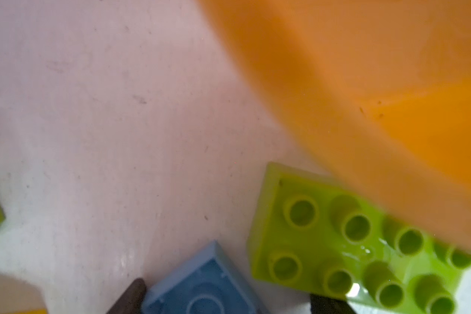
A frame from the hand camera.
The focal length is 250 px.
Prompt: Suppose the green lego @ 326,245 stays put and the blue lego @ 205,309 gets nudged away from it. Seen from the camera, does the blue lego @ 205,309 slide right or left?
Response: left

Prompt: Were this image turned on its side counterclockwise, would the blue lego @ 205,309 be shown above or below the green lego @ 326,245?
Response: below

